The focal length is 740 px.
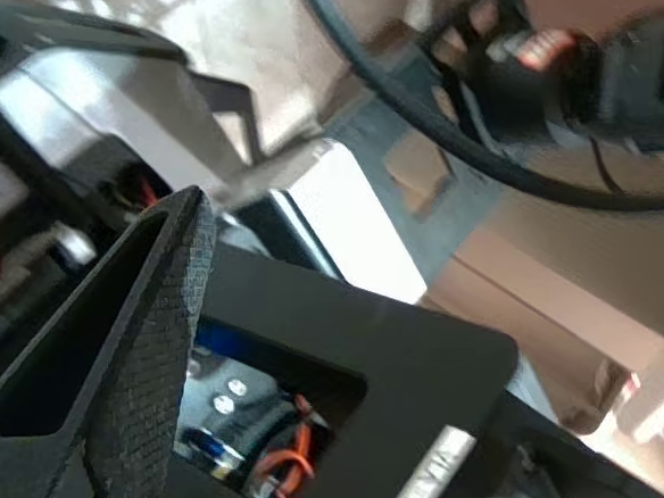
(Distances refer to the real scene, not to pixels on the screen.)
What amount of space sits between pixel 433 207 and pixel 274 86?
717mm

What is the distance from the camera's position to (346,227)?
0.472 meters

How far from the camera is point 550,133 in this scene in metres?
0.490

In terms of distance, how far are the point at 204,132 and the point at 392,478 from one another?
1.591 feet

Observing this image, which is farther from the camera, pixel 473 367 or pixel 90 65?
pixel 90 65

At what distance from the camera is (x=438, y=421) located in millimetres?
258

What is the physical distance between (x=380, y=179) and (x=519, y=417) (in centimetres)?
27.0

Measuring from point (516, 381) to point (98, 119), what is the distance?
39.9 centimetres

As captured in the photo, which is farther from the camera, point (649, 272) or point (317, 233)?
point (649, 272)

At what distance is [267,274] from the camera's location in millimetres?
379

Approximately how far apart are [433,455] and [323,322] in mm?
95

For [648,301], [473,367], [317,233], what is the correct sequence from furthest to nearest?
[648,301], [317,233], [473,367]

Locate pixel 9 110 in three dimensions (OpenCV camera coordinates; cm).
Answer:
(-19.5, -8.5, 48.0)

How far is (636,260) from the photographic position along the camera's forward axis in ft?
4.058

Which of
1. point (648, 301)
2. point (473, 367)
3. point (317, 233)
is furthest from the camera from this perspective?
point (648, 301)

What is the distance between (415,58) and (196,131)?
23.0 cm

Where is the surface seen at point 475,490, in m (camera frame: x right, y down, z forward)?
(0.046, 0.077, 0.234)

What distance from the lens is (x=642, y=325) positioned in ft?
3.981

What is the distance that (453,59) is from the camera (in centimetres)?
52.6

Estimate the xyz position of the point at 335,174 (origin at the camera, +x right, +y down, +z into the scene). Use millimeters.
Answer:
(3, -47, 467)

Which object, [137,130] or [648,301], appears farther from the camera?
[648,301]

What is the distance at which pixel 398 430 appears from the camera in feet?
0.860

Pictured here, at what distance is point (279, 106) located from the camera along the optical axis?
123.9cm
